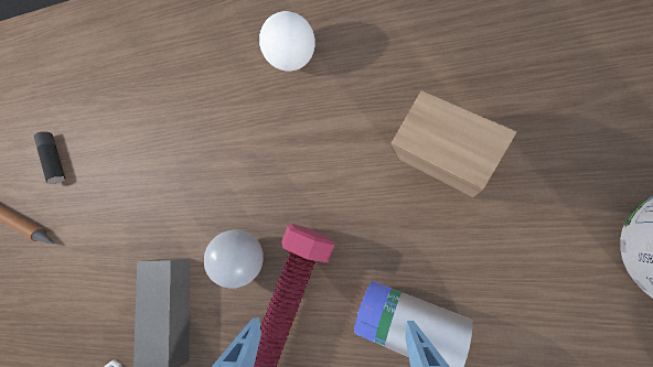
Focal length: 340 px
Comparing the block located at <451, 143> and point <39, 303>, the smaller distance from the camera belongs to the block located at <451, 143>.
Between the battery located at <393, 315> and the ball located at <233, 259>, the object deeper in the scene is the ball.
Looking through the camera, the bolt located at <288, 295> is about twenty-two centimetres away.
